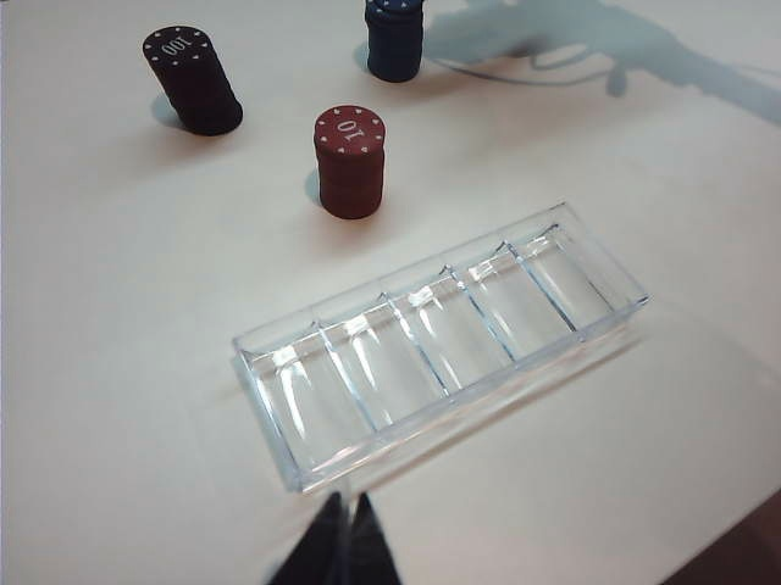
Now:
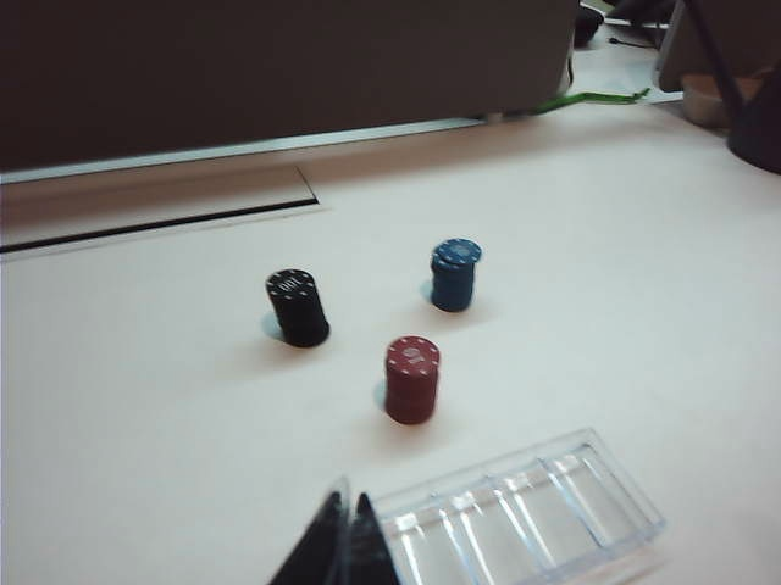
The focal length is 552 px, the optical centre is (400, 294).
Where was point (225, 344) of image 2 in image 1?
[108, 137]
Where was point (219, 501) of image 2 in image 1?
[126, 323]
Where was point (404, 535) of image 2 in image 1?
[355, 339]
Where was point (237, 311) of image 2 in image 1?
[118, 95]
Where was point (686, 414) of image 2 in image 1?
[669, 181]
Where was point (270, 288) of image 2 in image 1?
[150, 52]
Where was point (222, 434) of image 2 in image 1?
[120, 246]
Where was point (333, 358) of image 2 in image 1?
[251, 147]
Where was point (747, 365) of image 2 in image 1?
[737, 121]
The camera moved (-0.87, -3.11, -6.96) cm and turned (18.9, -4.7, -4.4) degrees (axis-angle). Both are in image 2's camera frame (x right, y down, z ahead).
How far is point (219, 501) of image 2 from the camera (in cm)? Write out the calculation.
In image 1: (126, 323)
Lens distortion: small
With the camera's turn undone = (126, 323) rotated by (-18.9, 4.7, 4.4) degrees = (156, 490)
Shift in x = 156 − 219 = -63 px
Pixels from centre = 156 − 400 = -244 px
Depth = (focal length × move right − pixels from centre × move ahead) / shift = (552 × (-0.87) − (-244) × (-6.96)) / (-63) = (-480.24 − 1698.24) / (-63) = -2178.48 / (-63) = 34.6 cm
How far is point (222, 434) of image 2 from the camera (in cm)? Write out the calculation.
In image 1: (120, 246)
Lens distortion: small
With the camera's turn undone = (120, 246) rotated by (-18.9, 4.7, 4.4) degrees = (168, 409)
Shift in x = 168 − 222 = -54 px
Pixels from centre = 168 − 400 = -232 px
Depth = (focal length × move right − pixels from centre × move ahead) / shift = (552 × (-0.87) − (-232) × (-6.96)) / (-54) = (-480.24 − 1614.72) / (-54) = -2094.96 / (-54) = 38.8 cm
